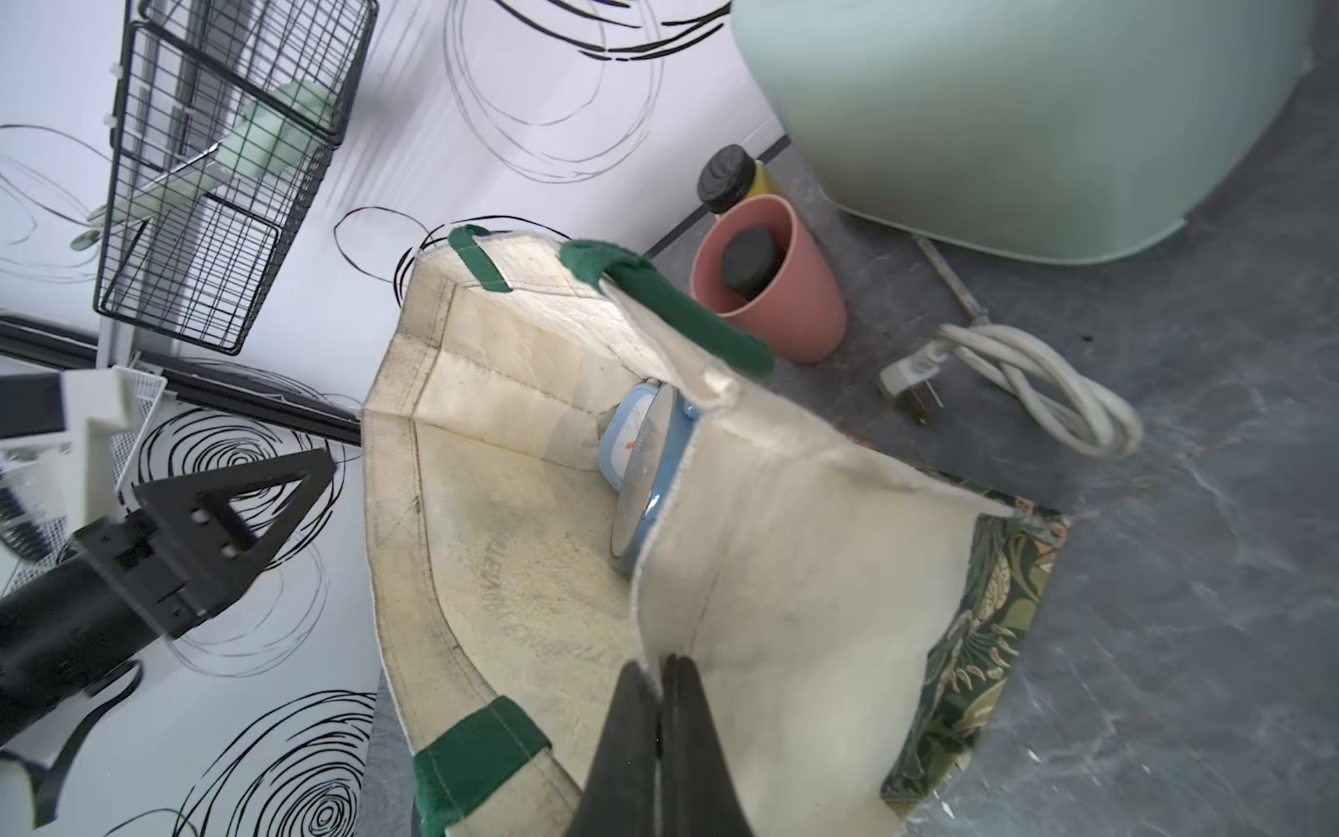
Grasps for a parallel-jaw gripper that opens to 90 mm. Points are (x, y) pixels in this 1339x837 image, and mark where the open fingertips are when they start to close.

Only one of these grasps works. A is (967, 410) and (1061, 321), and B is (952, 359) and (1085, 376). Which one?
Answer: A

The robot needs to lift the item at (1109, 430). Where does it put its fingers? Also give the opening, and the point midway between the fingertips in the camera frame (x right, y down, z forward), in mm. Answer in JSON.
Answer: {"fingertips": [[994, 403], [1060, 342]], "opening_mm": 35, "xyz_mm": [171, -18, 215]}

